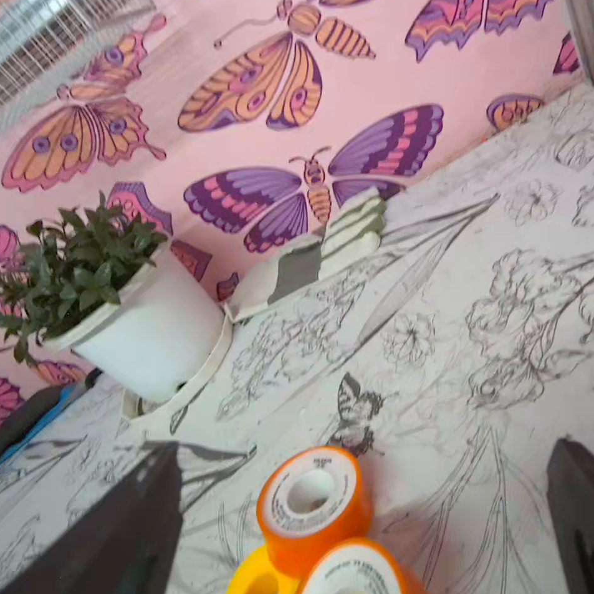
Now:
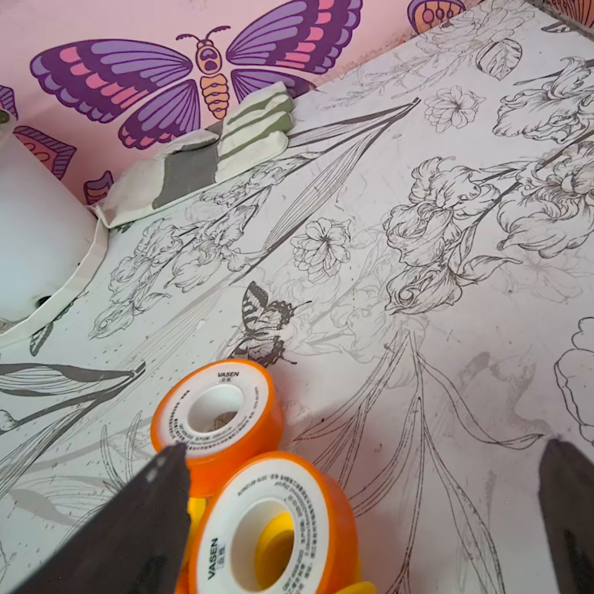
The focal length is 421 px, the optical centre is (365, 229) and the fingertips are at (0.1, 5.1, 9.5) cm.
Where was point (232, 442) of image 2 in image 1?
[322, 525]
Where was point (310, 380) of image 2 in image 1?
[396, 472]
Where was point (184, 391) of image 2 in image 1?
[285, 474]
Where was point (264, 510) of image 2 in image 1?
out of view
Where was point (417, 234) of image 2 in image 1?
[498, 327]
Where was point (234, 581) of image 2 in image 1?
out of view
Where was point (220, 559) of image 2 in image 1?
out of view
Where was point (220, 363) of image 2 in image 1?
[316, 449]
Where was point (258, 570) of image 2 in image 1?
out of view
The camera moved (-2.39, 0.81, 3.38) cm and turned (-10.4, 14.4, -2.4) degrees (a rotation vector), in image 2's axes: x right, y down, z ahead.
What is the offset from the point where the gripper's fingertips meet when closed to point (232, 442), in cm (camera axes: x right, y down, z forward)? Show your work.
Same point in image 1: (322, 525)
Lens distortion: small
Corrected for the turn = (322, 525) rotated by (10.4, -14.4, 2.4) degrees = (210, 432)
Disparity in x = 210 - 232 = -22 px
Pixels from centre = 210 - 365 = -155 px
Depth = (focal length * move right - pixels from centre * move ahead) / disparity = (421 * (-2.39) - (-155) * 3.38) / (-22) = (-1006.19 - (-523.9)) / (-22) = -482.29 / (-22) = 21.9 cm
Right of the camera ~ -6.9 cm
Down from the camera ~ 10.3 cm
From the fingertips = (right, down, depth) - fingertips = (-6.9, 10.3, 21.9) - (0.1, 5.1, 9.5) = (-7.0, 5.2, 12.4) cm
Between the fingers? no
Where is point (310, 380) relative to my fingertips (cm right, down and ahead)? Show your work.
Same point in image 1: (396, 472)
Lens distortion: small
Corrected for the turn = (396, 472) rotated by (10.4, -14.4, 2.4) degrees = (283, 380)
Disparity in x = 283 - 310 = -27 px
Pixels from centre = 283 - 365 = -82 px
Depth = (focal length * move right - pixels from centre * move ahead) / disparity = (421 * (-2.39) - (-82) * 3.38) / (-27) = (-1006.19 - (-277.16)) / (-27) = -729.03 / (-27) = 27.0 cm
Right of the camera ~ -3.5 cm
Down from the camera ~ 9.1 cm
From the fingertips = (right, down, depth) - fingertips = (-3.5, 9.1, 27.0) - (0.1, 5.1, 9.5) = (-3.6, 4.0, 17.5) cm
Between the fingers? no
